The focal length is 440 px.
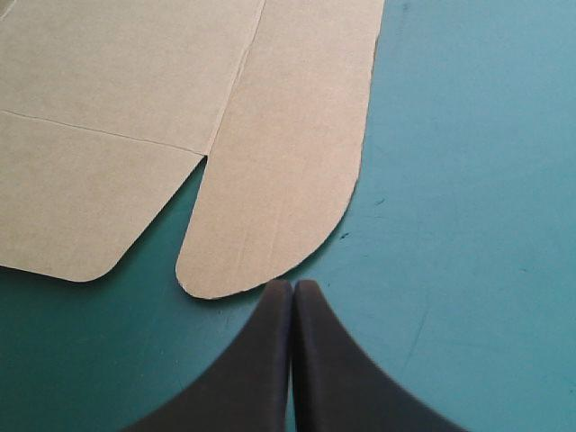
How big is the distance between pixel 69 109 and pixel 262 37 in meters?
0.14

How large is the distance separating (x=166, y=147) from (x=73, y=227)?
2.82 inches

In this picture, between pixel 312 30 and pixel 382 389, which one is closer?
pixel 382 389

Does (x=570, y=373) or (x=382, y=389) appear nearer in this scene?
(x=382, y=389)

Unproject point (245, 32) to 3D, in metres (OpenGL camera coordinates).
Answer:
(-0.030, 0.117, -0.322)

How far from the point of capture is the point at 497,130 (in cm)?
29.1

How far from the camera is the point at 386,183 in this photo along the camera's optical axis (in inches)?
10.82

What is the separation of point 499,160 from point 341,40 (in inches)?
5.31

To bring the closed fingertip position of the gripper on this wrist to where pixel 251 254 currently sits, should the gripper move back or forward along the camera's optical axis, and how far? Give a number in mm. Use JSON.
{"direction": "forward", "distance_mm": 132}

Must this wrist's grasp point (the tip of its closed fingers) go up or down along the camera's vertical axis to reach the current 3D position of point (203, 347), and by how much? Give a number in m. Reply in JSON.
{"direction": "down", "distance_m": 0.046}

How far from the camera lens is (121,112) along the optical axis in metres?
0.29

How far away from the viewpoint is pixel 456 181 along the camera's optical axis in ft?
0.90

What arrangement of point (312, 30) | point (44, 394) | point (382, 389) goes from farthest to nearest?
point (312, 30) > point (44, 394) > point (382, 389)

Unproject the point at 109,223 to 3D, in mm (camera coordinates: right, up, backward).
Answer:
(-104, -17, -263)

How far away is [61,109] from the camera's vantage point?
0.29 meters

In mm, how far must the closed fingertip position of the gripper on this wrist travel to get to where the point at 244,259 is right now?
133

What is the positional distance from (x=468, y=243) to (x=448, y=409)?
0.293ft

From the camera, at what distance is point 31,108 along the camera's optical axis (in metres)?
0.29

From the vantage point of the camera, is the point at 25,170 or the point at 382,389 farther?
the point at 25,170

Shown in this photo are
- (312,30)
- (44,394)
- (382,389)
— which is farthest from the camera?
(312,30)

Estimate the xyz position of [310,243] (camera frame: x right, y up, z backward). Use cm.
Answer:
(1.4, -2.8, -25.5)

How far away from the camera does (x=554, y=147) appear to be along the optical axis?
283 millimetres

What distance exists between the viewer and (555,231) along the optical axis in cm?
25.7

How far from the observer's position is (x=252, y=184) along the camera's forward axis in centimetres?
27.3

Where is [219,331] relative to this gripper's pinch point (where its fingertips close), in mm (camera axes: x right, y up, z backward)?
(-37, -39, -110)

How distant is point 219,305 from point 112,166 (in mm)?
111

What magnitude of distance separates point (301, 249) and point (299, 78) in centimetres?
12.1
